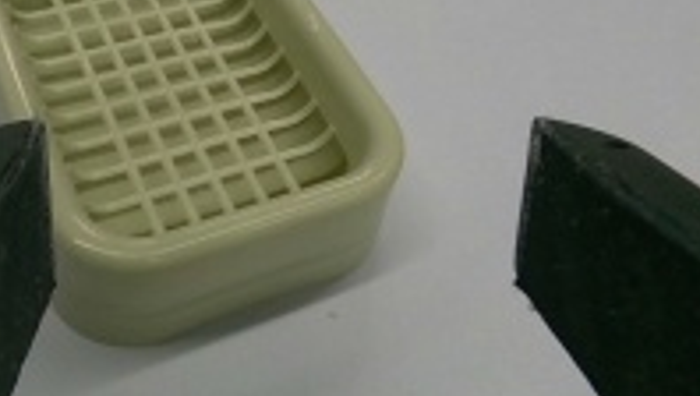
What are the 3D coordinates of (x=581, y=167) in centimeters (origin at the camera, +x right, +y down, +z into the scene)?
(2.6, -0.4, 9.5)

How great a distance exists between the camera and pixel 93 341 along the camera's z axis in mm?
169

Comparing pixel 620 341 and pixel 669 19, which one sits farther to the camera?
pixel 669 19

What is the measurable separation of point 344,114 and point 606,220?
0.107 meters

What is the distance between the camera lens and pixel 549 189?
0.332 ft

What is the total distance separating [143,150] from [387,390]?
80mm

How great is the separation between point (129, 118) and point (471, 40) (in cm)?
12.0

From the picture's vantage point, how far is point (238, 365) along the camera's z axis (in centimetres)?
17.4

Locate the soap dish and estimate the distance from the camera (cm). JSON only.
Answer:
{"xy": [178, 104], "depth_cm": 19.3}

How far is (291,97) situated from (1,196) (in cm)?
13.2

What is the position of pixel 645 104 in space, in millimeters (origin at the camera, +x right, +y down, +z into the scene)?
(89, -30, 257)

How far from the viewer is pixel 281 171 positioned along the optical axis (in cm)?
18.9

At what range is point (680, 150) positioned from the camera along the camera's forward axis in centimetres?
24.8

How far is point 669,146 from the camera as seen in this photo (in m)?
0.248

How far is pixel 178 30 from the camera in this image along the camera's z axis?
217 millimetres

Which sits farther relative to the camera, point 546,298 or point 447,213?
point 447,213

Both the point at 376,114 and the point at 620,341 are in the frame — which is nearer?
the point at 620,341

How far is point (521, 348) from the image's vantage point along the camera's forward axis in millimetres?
195
